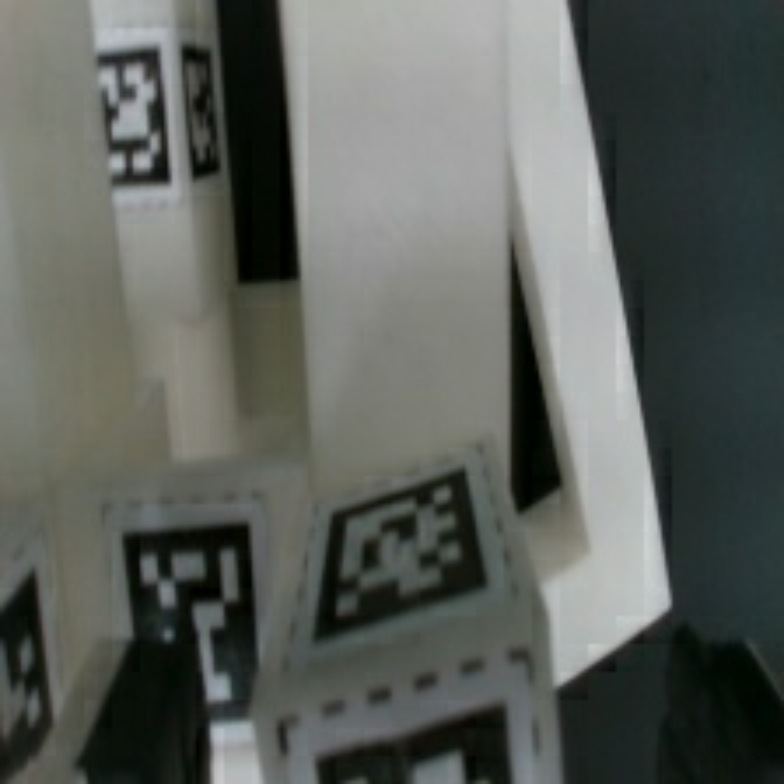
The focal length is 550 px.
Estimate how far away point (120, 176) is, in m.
0.147
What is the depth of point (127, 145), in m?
0.145
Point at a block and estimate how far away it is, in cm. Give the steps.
Location: (407, 649)
Edge pixels: (279, 637), (540, 611)
Apparent span = √((540 - 279)² + (637 - 611)²) = 262 px
True span ≈ 2.8 cm
Depth = focal length × true span / apparent span = 550 × 2.8 / 262 = 5.9 cm
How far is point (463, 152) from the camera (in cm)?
7.8
